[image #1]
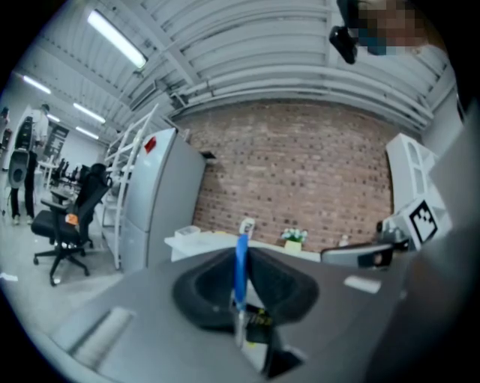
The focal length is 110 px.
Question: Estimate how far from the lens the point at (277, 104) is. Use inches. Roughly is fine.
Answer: 48 inches.

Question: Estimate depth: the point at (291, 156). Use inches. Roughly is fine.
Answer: 40 inches.

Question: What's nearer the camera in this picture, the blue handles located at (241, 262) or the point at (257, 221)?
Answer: The blue handles located at (241, 262).

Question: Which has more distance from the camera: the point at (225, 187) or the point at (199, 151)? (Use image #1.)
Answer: The point at (199, 151).

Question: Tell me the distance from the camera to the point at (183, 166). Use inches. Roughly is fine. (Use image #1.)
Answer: 37 inches.

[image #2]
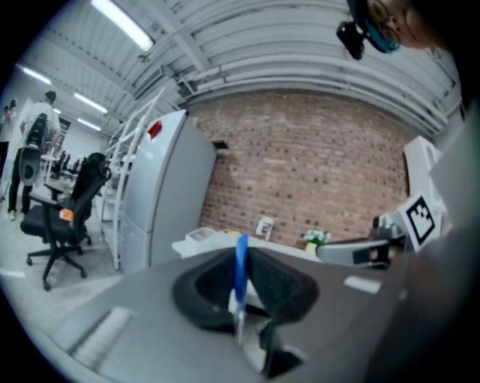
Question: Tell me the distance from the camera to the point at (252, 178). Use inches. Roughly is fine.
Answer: 40 inches.

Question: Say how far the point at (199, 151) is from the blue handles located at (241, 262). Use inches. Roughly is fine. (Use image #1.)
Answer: 61 inches.

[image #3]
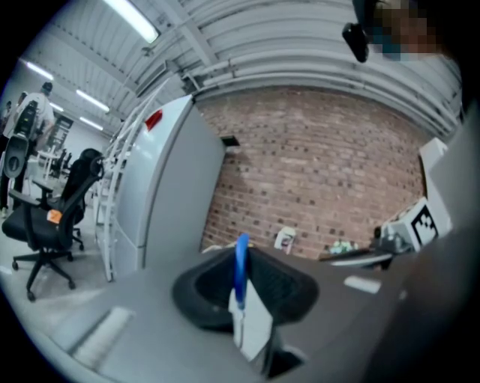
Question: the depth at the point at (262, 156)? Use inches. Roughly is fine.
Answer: 36 inches.

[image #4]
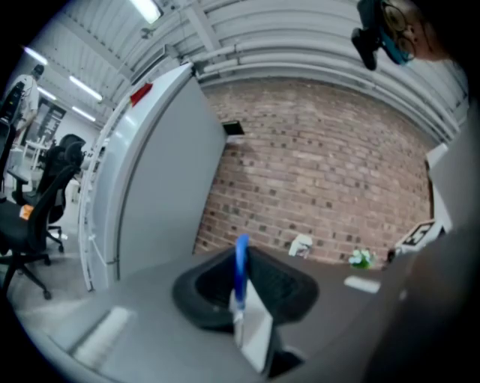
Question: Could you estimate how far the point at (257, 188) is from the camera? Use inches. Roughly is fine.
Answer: 28 inches.

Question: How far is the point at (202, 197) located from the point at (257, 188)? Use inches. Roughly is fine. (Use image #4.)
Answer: 14 inches.

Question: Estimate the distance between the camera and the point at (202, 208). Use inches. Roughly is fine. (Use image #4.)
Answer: 28 inches.

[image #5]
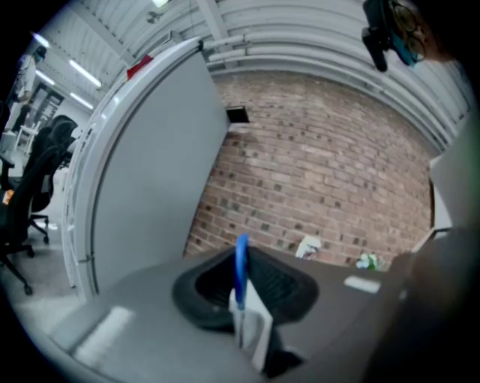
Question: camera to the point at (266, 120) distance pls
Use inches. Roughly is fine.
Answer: 28 inches.

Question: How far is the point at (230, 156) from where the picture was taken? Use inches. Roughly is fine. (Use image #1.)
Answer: 49 inches.

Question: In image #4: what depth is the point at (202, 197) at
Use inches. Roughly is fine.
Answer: 27 inches.

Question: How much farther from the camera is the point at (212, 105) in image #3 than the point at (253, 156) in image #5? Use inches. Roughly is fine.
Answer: 26 inches.

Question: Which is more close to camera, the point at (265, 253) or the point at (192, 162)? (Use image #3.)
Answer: The point at (265, 253).

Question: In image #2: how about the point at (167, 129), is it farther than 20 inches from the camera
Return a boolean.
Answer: True

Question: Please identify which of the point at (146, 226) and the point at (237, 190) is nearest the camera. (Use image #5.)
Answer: The point at (146, 226).

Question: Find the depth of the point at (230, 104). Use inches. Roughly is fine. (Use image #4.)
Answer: 39 inches.

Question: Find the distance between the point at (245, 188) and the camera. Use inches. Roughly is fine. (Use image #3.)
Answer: 36 inches.

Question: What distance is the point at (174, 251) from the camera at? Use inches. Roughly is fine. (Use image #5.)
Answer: 20 inches.

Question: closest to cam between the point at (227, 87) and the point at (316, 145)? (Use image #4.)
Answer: The point at (316, 145).

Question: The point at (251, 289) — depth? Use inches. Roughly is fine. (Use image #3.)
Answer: 12 inches.

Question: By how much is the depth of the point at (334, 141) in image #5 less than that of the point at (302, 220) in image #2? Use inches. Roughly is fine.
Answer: 9 inches.

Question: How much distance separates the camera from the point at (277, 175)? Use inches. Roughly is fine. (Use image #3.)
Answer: 33 inches.

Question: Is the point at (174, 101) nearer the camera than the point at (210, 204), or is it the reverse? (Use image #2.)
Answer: The point at (210, 204).

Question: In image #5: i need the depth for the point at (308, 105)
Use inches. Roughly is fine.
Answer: 27 inches.

